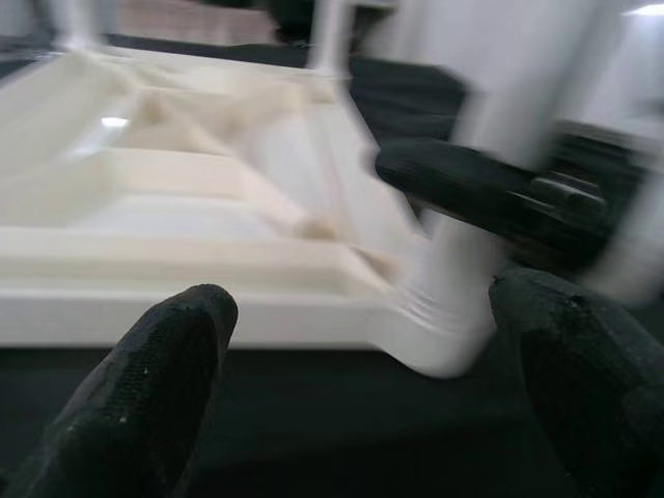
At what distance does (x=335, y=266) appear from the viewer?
0.25 m

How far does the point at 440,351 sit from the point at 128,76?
0.46 meters

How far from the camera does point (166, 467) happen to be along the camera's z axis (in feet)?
0.22

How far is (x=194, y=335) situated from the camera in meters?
0.08

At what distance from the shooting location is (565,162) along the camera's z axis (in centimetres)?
16.2

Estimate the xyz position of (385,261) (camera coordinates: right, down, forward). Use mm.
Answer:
(28, 8, 248)

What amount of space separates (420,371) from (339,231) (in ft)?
0.34

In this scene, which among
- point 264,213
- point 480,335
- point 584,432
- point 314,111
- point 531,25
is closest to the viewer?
point 584,432

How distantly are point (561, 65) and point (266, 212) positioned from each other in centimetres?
20.7

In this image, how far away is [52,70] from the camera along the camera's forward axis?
453mm

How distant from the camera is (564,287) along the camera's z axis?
81 millimetres

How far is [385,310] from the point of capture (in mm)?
229

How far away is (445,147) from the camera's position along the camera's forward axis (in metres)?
0.16

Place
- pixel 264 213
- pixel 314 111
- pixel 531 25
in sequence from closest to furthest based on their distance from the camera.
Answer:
pixel 531 25
pixel 264 213
pixel 314 111

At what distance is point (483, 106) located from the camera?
0.572 ft

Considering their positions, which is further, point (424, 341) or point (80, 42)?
point (80, 42)

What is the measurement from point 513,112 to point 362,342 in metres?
0.14

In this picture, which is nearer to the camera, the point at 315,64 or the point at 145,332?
the point at 145,332

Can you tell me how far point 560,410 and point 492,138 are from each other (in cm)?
12.4

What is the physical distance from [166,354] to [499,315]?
0.07 meters

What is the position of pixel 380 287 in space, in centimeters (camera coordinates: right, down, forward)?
(2.4, 2.2, 23.7)

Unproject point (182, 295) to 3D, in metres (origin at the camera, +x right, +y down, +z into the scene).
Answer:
(-0.033, 0.010, 0.090)

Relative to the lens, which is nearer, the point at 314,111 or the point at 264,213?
the point at 264,213
